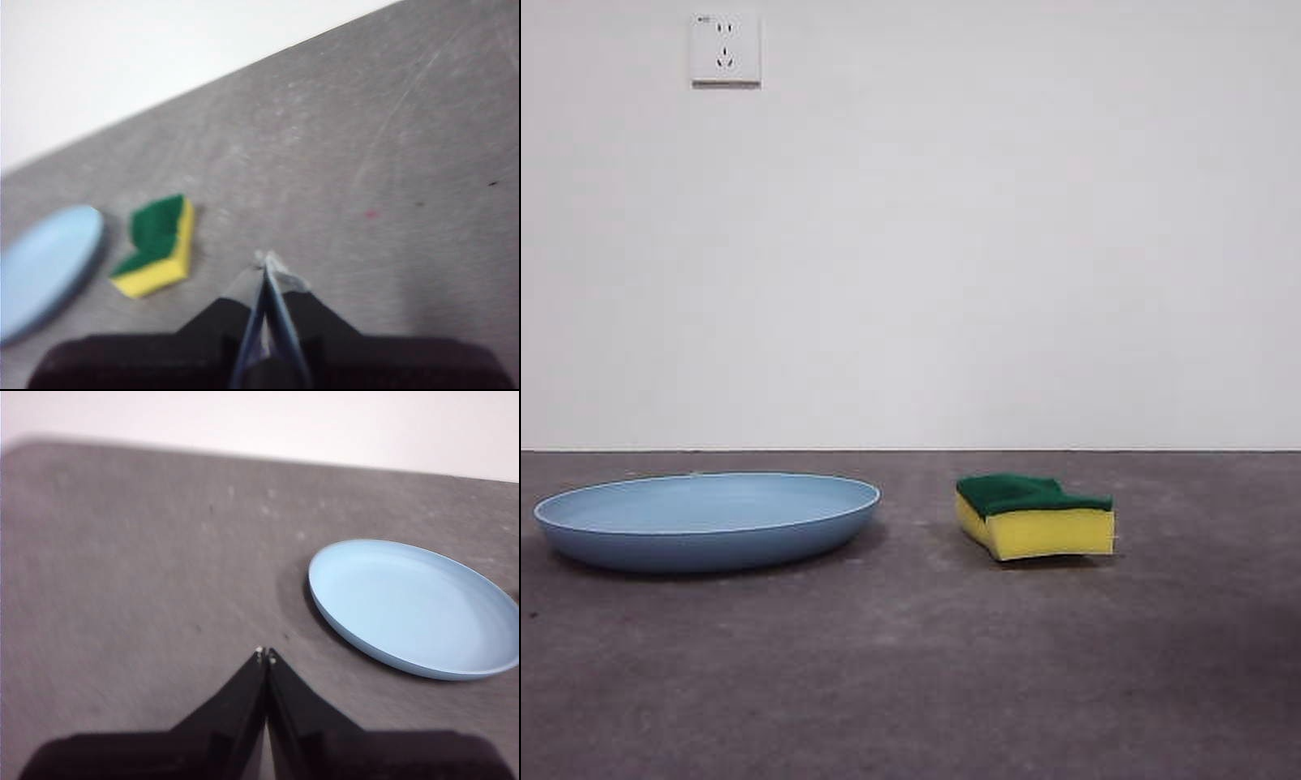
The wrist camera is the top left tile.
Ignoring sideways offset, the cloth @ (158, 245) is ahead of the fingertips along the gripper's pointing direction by 182 mm.
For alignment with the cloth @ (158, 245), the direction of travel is left.
